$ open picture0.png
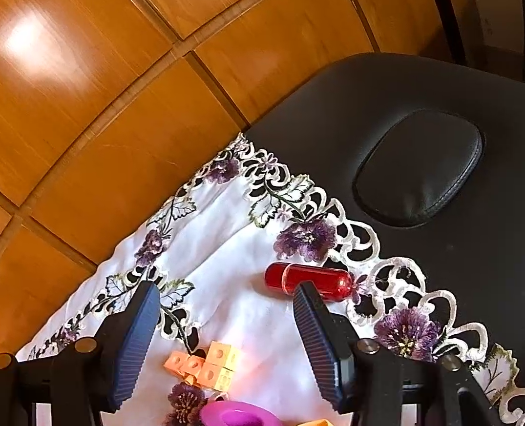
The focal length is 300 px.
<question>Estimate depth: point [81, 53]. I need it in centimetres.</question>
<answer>32.9</answer>
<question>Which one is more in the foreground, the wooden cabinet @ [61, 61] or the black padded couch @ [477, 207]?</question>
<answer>black padded couch</answer>
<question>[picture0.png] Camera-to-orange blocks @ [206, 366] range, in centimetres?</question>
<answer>21.4</answer>
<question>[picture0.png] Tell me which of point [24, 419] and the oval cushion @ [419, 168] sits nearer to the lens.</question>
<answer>point [24, 419]</answer>
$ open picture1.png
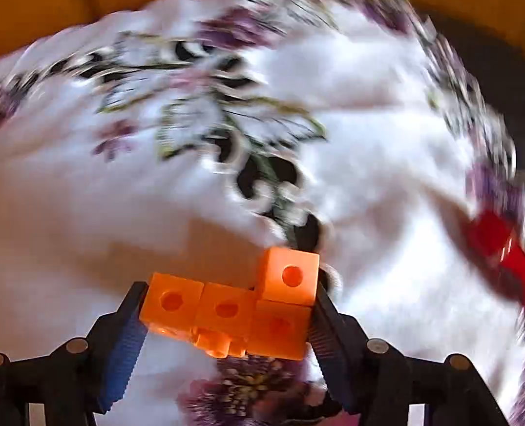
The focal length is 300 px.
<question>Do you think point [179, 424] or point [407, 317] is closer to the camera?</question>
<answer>point [179, 424]</answer>
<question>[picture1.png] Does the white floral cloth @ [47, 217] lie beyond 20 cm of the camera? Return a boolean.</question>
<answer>False</answer>
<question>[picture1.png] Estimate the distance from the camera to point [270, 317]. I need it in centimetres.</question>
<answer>9.8</answer>
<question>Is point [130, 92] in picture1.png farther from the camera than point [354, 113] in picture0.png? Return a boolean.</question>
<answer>False</answer>
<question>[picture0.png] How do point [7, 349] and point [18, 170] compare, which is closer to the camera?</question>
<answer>point [18, 170]</answer>
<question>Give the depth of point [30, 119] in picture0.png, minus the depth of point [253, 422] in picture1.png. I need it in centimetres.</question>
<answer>22.4</answer>
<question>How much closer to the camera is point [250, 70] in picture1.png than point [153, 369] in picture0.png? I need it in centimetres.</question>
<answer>8.2</answer>
